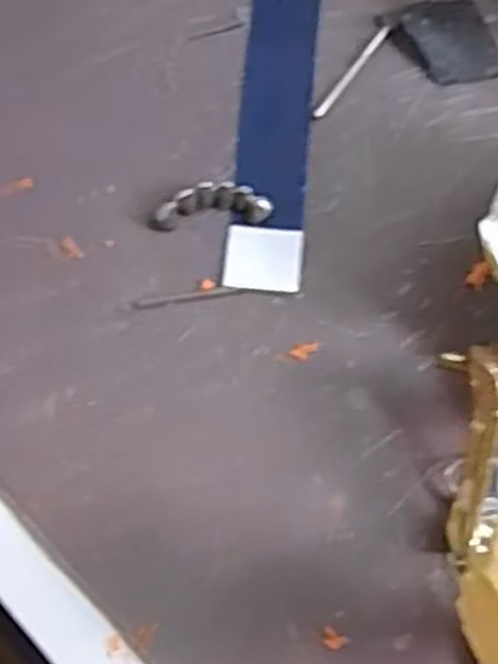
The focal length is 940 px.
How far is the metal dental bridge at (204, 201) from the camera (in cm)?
26.7
